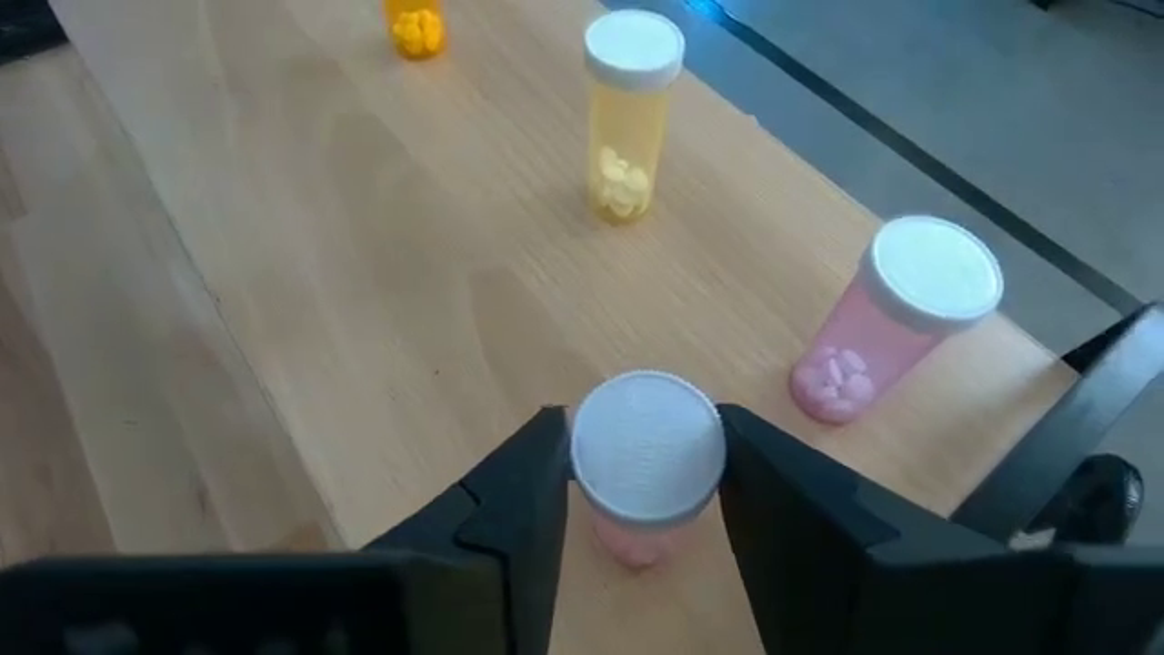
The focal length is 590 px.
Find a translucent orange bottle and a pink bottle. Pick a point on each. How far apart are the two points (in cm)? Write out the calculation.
Translucent orange bottle: pixel (406, 30), depth: about 23.6 cm
Pink bottle: pixel (923, 292), depth: about 11.5 cm
Difference in the image plane: about 18.0 cm
Depth difference = 23.6 - 11.5 = 12.1 cm
Total distance = sqrt(difference in the image plane^2 + depth difference^2) = sqrt(18.0^2 + 12.1^2) = 21.7 cm
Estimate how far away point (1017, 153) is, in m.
1.674
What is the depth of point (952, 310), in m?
0.113
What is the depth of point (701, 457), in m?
0.097
